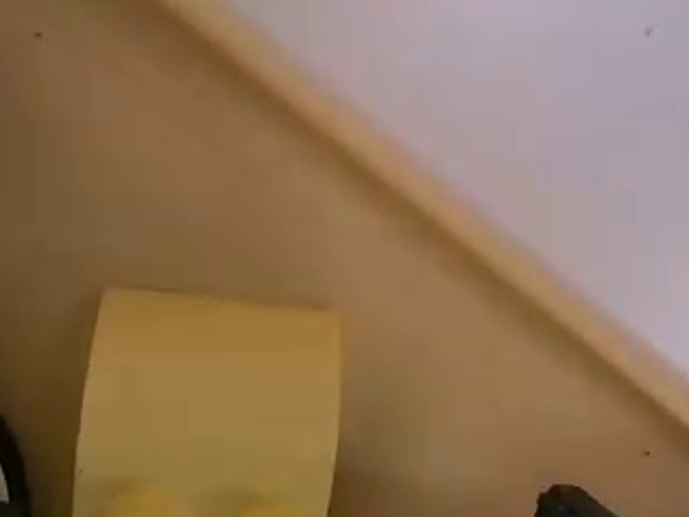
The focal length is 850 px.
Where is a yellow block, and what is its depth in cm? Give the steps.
Pixel: (210, 435)
Endpoints: (75, 475), (328, 504)
Apparent size = √((328 - 75)² + (504 - 475)²) = 255 px
Real size ≈ 3.2 cm
Distance = focal length × real size / apparent size = 850 × 3.2 / 255 = 10.7 cm
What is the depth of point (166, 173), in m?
0.112
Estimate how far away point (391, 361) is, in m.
0.122
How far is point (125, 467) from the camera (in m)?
0.105
